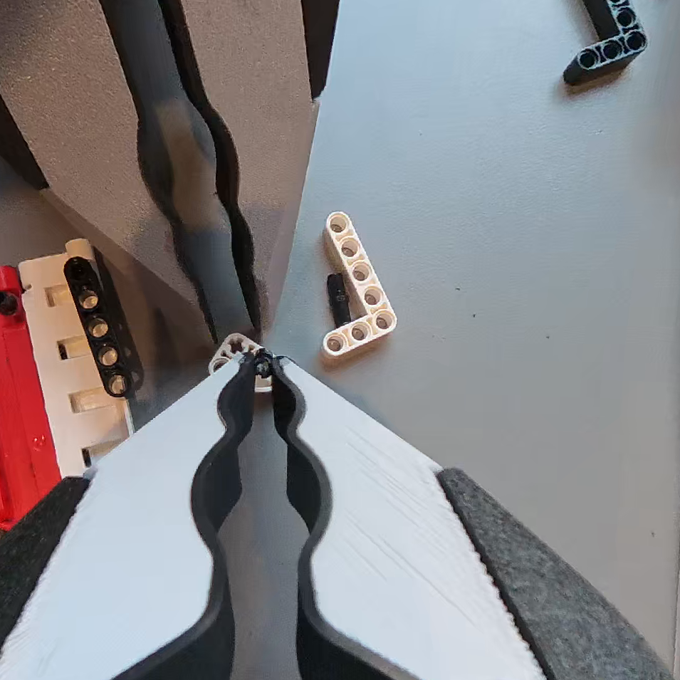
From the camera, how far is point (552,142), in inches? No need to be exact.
8
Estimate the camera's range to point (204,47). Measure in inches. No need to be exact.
5
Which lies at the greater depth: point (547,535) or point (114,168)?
point (547,535)
